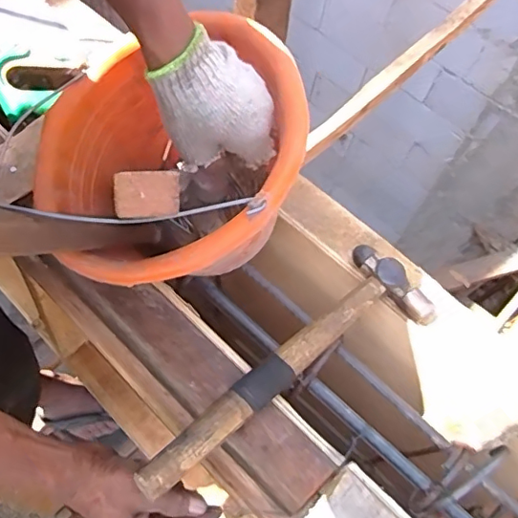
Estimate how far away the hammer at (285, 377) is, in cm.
49.5
